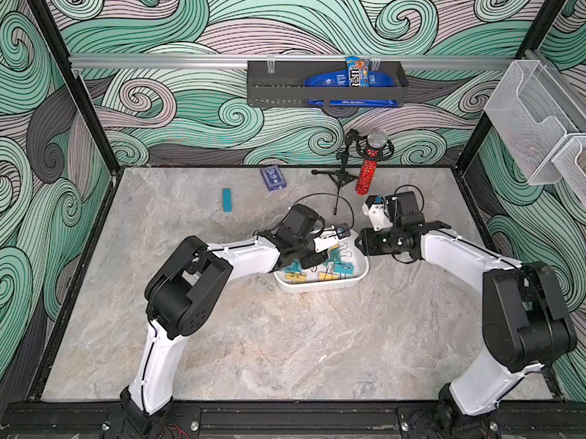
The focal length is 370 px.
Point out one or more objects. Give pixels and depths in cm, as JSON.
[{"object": "blue package in shelf", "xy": [332, 78], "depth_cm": 94.9}, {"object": "black microphone tripod stand", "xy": [355, 145], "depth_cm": 97.2}, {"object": "blue card box", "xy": [274, 179], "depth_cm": 118.0}, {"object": "red glitter microphone", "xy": [377, 140], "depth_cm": 92.4}]
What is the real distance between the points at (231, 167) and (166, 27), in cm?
47.8
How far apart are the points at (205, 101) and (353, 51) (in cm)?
44.4
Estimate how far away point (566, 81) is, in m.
0.83
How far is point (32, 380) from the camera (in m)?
0.86
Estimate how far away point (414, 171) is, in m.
1.23
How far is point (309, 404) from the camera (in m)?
0.78
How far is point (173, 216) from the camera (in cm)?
111.1
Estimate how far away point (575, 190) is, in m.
0.70
